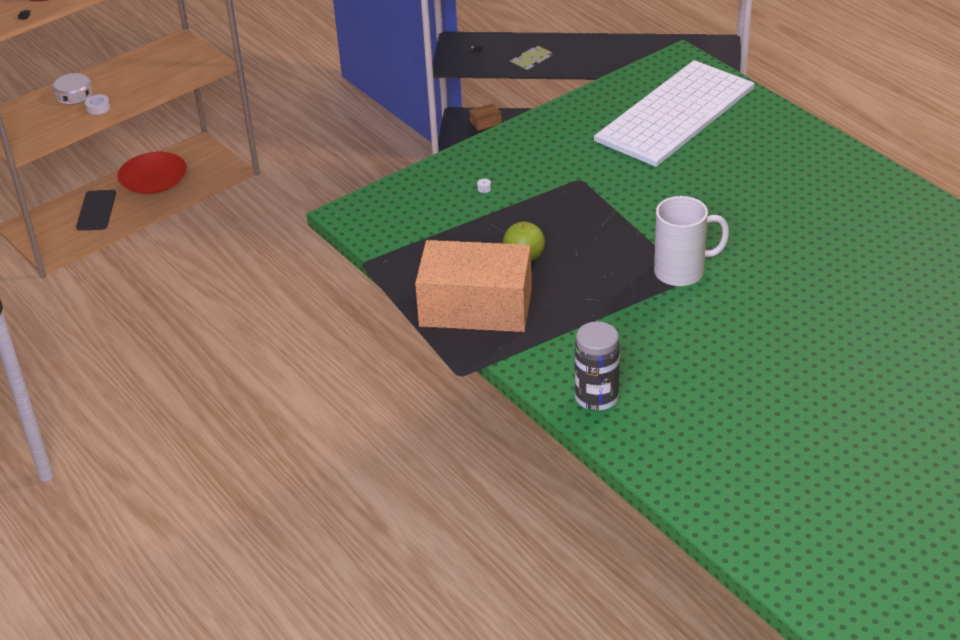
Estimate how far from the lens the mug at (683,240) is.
2.40 metres
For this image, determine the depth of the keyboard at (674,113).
2.79 metres
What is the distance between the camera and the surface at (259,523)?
3.06 metres
